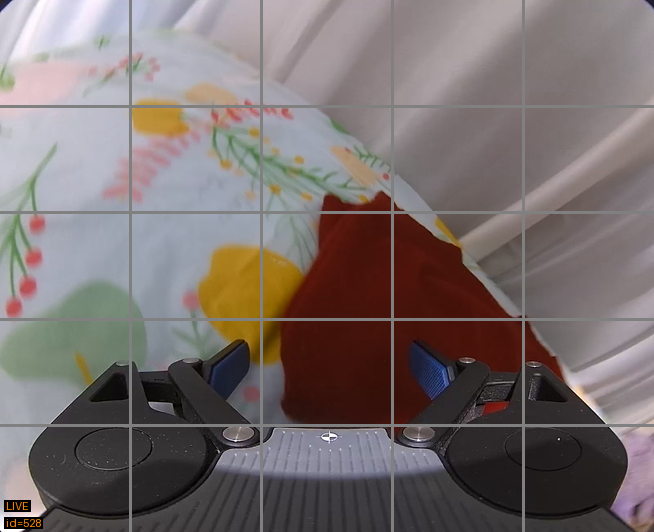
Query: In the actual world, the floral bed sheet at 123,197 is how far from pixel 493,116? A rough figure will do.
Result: They're about 16 inches apart.
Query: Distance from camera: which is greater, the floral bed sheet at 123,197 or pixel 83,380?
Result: My answer is the floral bed sheet at 123,197.
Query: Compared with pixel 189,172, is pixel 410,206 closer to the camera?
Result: Nope
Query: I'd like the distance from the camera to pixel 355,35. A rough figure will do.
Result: Somewhere near 12 inches.
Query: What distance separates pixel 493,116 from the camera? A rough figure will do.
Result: I'd estimate 12 inches.
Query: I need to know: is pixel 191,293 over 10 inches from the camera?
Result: Nope
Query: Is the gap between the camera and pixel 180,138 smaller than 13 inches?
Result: Yep
